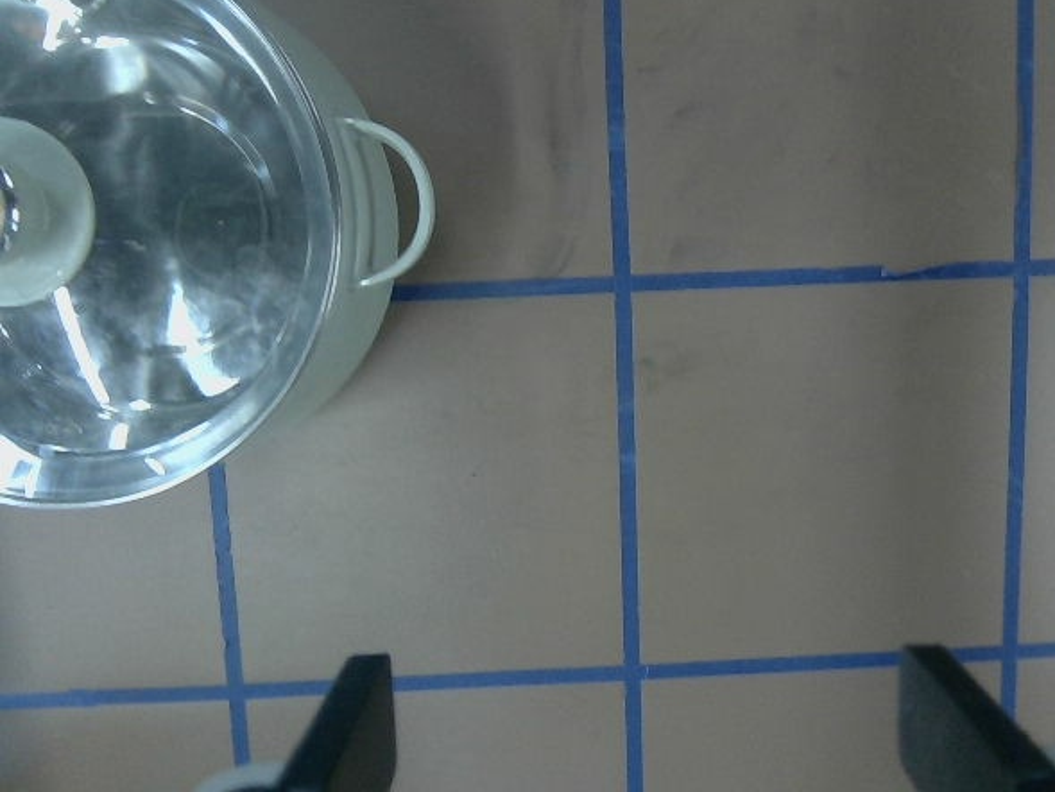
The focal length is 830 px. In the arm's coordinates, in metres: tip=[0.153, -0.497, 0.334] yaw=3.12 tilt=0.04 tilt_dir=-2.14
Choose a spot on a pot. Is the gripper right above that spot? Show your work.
Pot: pixel (201, 262)
Going straight down, the gripper lands at: (589, 424)
Gap right in the image ~ -0.202 m
Gap up in the image ~ 0.097 m
Image right, in the arm's axes = (cos(yaw), sin(yaw)) = (cos(3.12), sin(3.12)) = (-1.000, 0.022)
Image up, in the arm's axes = (-sin(yaw), cos(yaw)) = (-0.022, -1.000)
Move = gap right * image right + gap up * image up = -0.202 * (-1.000, 0.022) + 0.097 * (-0.022, -1.000) = (0.200, -0.101) m
Target = tip + move = (0.153, -0.497) + (0.200, -0.101) = (0.353, -0.598) m
Length of the move = sqrt(0.200**2 + (-0.101)**2) = 0.224 m
Lined up (within 0.02 m)? 0.224 >= 0.02, so no
